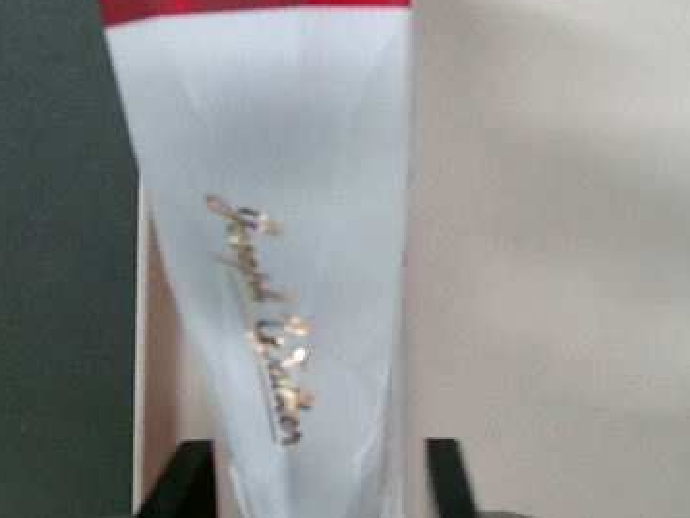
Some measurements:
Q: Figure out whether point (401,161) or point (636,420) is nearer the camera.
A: Point (401,161).
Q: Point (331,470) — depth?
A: It's 115 millimetres away.
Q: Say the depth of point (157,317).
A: Approximately 213 millimetres.
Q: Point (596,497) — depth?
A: 223 millimetres or so.
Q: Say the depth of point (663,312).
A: The depth is 203 millimetres.
